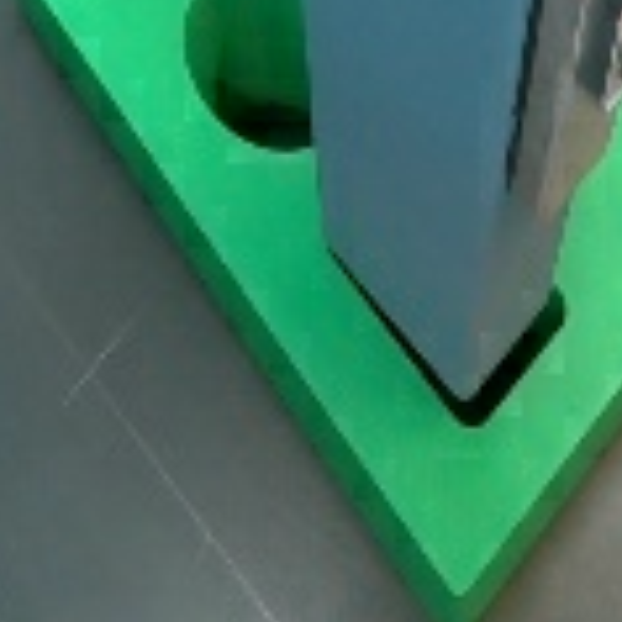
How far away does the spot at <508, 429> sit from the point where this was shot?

I'd estimate 18.4 cm.

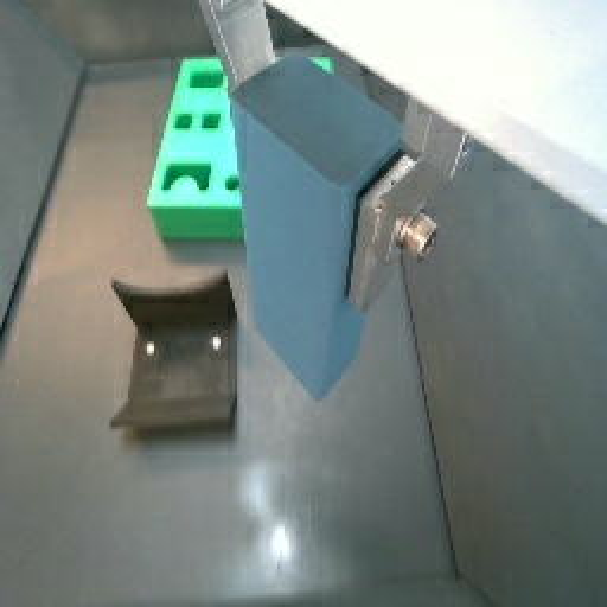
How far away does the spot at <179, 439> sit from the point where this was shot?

I'd estimate 39.2 cm.

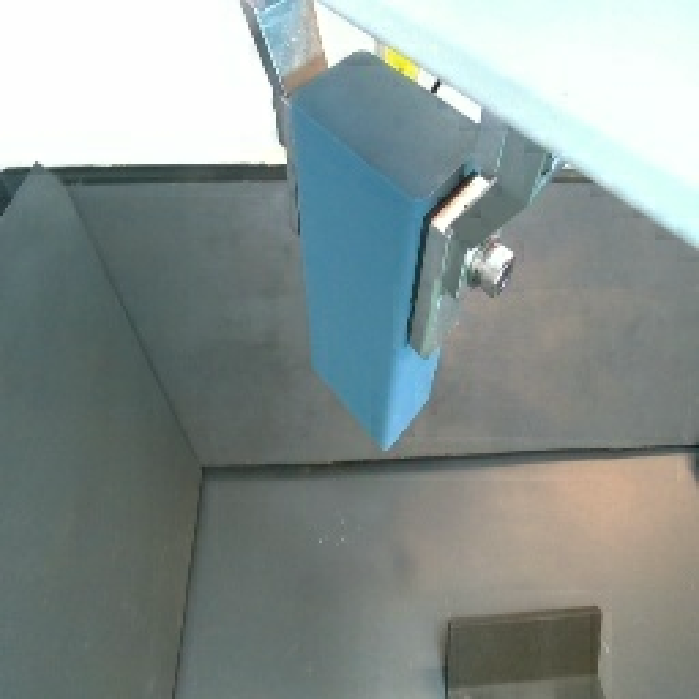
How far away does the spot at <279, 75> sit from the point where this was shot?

I'd estimate 13.3 cm.

